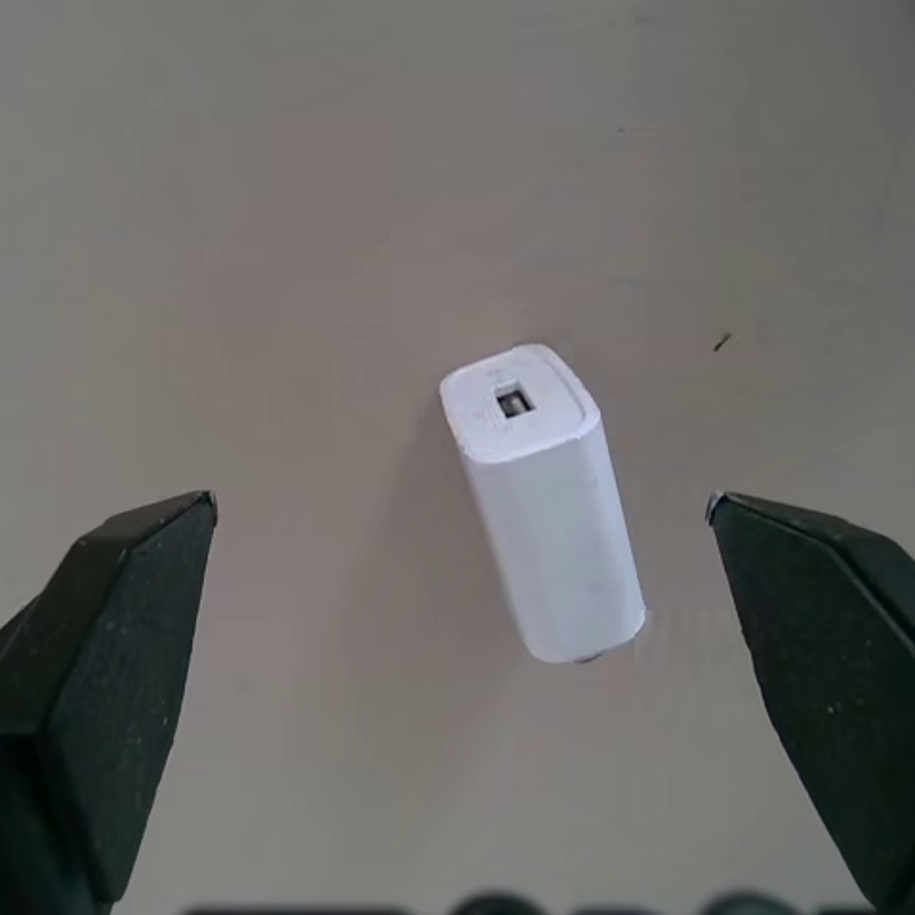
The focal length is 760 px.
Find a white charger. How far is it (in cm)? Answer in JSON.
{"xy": [546, 502], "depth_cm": 12.0}
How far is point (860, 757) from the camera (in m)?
0.07
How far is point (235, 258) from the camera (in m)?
0.14
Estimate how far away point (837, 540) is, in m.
0.08
